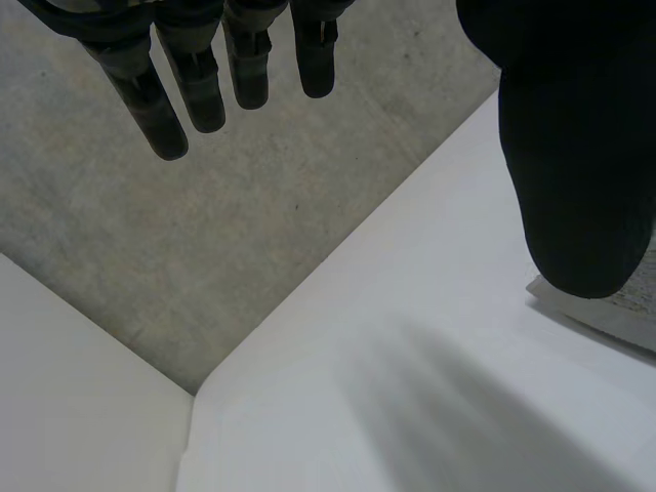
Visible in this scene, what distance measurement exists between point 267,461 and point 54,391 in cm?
27.6

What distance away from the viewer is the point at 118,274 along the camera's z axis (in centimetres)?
63.3

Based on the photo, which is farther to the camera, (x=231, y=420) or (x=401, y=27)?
(x=401, y=27)

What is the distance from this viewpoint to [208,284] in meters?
0.670

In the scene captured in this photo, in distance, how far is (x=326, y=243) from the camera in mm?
703

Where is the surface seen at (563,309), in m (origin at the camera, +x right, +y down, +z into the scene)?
(0.157, 0.040, 0.268)

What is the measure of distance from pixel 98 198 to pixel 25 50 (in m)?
0.213

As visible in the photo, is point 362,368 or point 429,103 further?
point 429,103

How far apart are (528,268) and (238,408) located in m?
0.390

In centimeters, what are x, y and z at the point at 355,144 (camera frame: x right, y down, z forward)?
(4.4, -17.8, 68.0)

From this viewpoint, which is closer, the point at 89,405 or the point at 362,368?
the point at 362,368

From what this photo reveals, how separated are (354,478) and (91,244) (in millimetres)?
528

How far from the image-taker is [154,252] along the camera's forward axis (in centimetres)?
63.9

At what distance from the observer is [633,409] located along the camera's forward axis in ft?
0.679

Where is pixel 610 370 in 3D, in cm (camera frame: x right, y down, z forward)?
(16.0, 6.9, 22.7)

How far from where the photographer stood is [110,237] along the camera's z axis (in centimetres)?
61.9

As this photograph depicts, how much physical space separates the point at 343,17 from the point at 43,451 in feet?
2.253

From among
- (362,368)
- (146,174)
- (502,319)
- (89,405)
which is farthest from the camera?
(146,174)

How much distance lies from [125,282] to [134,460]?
0.913ft

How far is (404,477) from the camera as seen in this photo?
0.269 m

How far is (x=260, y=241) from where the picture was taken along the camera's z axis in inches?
26.61

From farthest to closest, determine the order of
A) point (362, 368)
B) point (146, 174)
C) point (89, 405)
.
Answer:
point (146, 174) → point (89, 405) → point (362, 368)

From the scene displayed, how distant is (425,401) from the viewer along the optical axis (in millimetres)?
303
